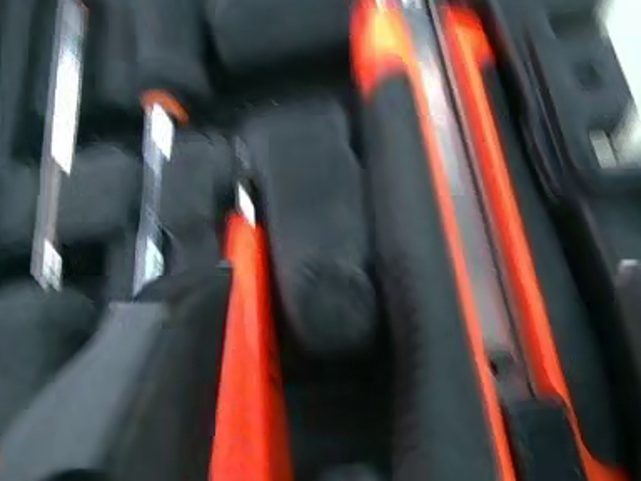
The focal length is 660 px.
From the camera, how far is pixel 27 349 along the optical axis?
123 mm

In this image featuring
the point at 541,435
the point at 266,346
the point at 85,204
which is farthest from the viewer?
the point at 85,204

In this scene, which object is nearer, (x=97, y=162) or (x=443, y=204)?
(x=443, y=204)

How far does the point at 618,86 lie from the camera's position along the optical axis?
0.378 feet

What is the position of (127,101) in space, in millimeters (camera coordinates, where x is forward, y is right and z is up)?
(156, -44, 32)

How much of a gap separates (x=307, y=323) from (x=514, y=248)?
37 mm

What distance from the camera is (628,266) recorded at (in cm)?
10.2

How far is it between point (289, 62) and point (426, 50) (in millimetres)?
36

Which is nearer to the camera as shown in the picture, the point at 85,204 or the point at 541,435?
the point at 541,435

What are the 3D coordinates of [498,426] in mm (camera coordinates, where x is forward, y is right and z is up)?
(91, 25, -26)

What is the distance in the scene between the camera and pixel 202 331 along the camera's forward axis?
92 mm

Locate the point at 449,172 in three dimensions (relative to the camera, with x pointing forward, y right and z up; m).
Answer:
(0.119, 0.023, 0.012)

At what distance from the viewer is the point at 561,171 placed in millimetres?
114

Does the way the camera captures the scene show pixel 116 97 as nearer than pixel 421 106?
No

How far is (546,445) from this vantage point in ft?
0.294

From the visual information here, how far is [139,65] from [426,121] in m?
0.071

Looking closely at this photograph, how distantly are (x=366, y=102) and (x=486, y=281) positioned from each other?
0.134 ft

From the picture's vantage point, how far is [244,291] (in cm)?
11.5

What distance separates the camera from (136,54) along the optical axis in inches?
6.18

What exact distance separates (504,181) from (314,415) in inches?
2.07

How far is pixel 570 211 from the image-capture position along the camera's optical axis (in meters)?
0.112

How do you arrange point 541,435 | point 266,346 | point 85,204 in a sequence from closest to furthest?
point 541,435 → point 266,346 → point 85,204

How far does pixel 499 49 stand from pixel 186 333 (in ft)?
0.284
